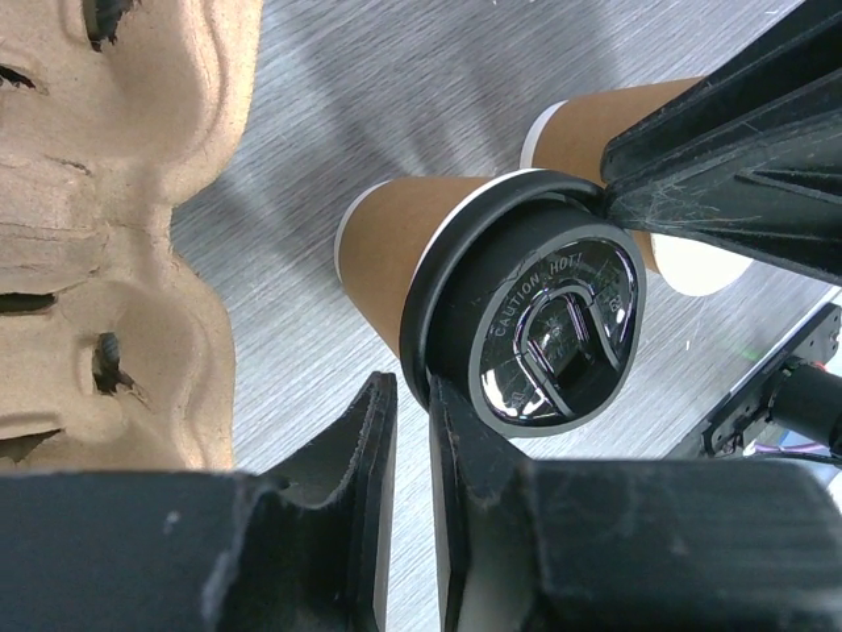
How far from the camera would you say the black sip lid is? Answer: approximately 145 millimeters
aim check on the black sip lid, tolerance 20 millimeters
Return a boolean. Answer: false
